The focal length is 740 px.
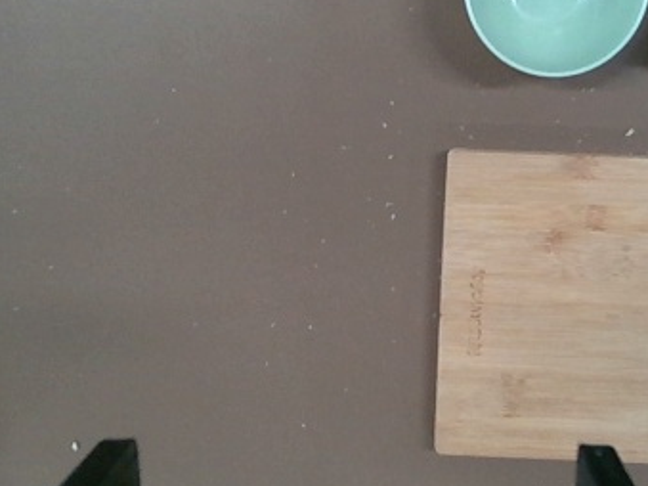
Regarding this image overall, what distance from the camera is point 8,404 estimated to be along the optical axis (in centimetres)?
63.4

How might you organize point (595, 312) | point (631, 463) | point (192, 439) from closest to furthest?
point (595, 312)
point (631, 463)
point (192, 439)

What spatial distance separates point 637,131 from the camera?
1.665 feet

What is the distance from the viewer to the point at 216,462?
0.620m

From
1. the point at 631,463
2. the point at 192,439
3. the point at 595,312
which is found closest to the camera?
the point at 595,312

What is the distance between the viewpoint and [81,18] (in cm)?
54.9

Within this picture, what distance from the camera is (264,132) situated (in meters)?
0.549

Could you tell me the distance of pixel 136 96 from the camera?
55.7 cm

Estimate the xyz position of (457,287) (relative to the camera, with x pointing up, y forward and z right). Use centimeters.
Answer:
(-3.3, 54.2, 9.9)

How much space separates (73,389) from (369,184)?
29.0 cm

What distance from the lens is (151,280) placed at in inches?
23.23

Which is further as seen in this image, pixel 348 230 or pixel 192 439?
pixel 192 439

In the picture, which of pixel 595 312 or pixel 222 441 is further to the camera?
pixel 222 441

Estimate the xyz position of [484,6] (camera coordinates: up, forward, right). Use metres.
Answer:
(0.157, 0.475, 0.107)

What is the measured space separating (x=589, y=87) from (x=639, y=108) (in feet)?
0.129

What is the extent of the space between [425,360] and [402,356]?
0.059ft

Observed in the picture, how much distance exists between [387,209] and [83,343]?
263mm

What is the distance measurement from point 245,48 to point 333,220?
141 millimetres

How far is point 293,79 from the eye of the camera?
1.761ft

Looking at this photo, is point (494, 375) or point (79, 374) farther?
point (79, 374)

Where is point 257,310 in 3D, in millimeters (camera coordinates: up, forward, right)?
(-51, 583, -50)

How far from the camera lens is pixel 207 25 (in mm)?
536

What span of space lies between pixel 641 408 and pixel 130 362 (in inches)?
15.61
